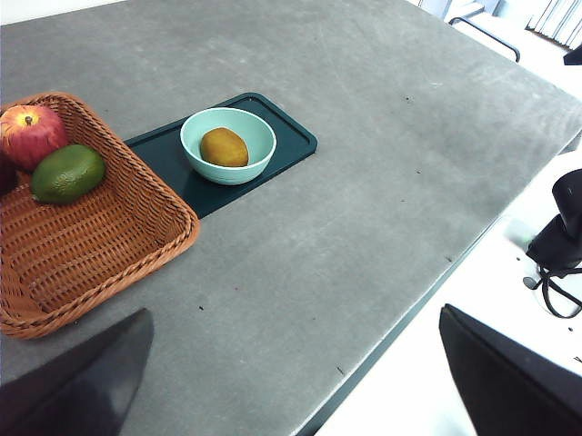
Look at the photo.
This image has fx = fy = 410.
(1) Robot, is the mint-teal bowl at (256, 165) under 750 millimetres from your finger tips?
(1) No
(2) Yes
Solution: 2
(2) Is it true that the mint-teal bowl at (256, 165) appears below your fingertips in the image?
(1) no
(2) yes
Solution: 1
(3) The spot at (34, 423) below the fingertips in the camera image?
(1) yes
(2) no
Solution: 1
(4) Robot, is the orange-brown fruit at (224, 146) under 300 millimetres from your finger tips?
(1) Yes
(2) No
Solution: 2
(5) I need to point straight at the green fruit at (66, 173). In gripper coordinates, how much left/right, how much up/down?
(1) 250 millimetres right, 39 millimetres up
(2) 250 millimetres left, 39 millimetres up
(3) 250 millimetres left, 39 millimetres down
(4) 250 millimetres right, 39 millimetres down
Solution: 3
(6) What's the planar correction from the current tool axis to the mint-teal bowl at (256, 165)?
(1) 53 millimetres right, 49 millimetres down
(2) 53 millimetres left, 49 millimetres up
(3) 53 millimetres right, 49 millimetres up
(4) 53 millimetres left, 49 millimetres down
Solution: 4
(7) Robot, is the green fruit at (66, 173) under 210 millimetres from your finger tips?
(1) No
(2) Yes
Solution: 1
